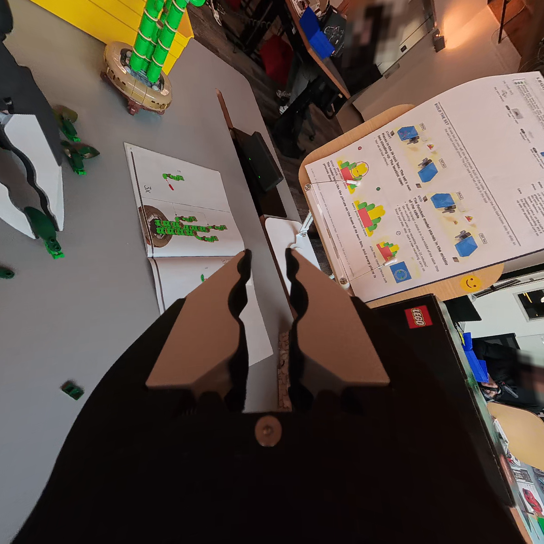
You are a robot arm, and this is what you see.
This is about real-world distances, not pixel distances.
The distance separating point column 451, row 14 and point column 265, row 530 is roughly 821.6 centimeters.
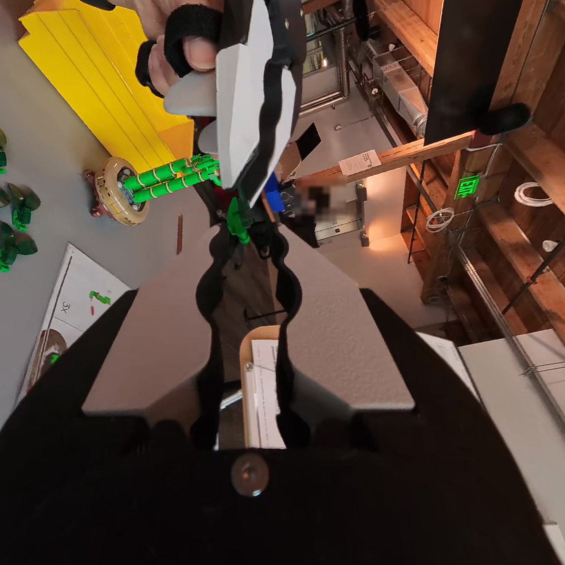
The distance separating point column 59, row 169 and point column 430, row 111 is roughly 361.5 centimeters.
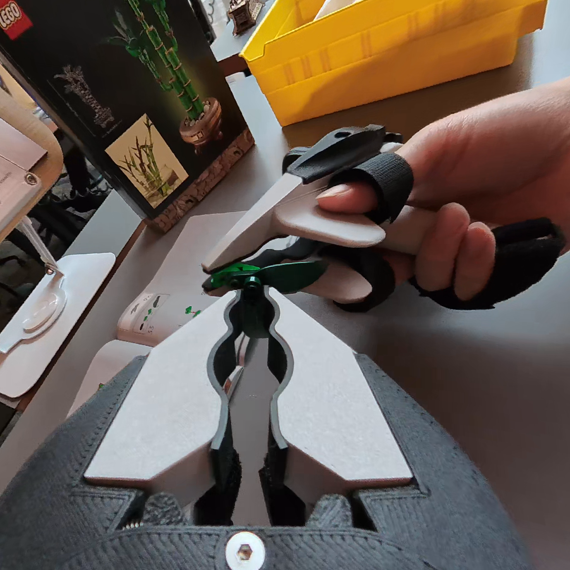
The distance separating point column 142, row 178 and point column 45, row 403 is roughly 28.7 centimeters.
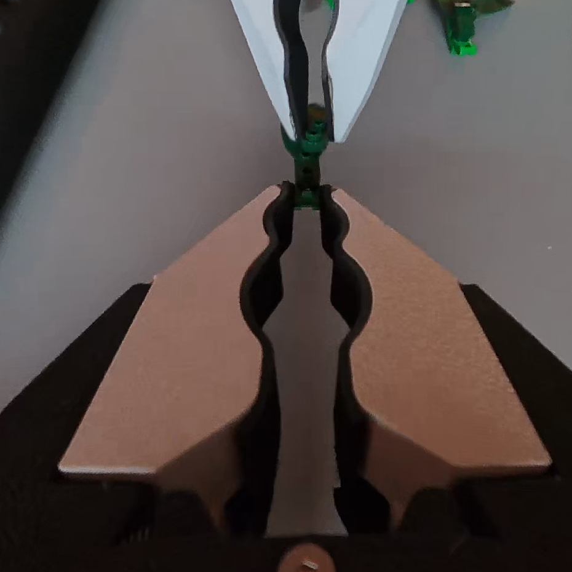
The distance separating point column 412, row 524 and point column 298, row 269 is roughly 14.2 centimeters.
